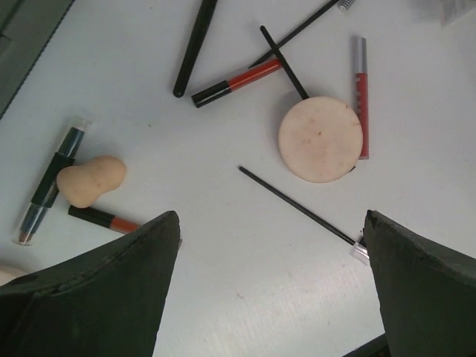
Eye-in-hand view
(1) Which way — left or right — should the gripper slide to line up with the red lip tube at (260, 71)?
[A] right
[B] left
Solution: [B]
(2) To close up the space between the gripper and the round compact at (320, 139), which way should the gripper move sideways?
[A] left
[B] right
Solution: [B]
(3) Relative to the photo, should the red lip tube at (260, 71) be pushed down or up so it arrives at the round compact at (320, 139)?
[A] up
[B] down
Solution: [B]
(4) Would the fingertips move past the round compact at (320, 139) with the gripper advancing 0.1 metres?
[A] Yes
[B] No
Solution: [B]
